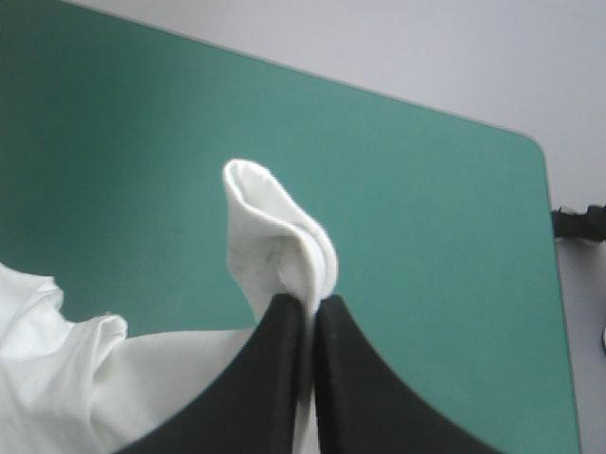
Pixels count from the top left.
What's the camera depth reading for the surface at 231,73? Reply in plain English. -> 57.7 centimetres or so.
How far is the surface at 140,41 from me, looking through this camera? Reply in plain English. -> The depth is 56.4 centimetres.
Where along the depth axis is the surface at 224,388, counting from the camera? Reply in plain English. -> Roughly 7.7 centimetres from the viewpoint.
Compute the norm of the vector from the surface at 356,166 to the surface at 224,388. Reply in plain English. -> approx 49.7 centimetres
Give the depth of the surface at 132,122 relative to the camera. Reply in plain English. -> It's 51.5 centimetres away.
Range to the surface at 304,80? Reply in plain English. -> I'd estimate 60.0 centimetres.
